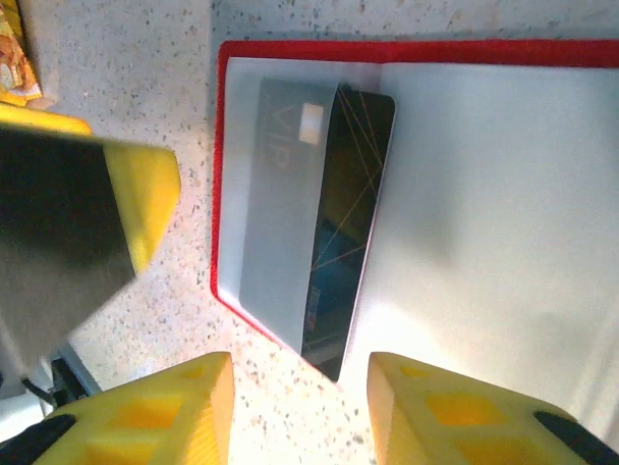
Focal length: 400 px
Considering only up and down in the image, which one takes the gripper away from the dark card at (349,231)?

Down

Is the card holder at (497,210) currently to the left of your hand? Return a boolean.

False

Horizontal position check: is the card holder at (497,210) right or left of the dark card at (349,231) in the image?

Right

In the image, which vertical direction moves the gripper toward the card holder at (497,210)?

Up

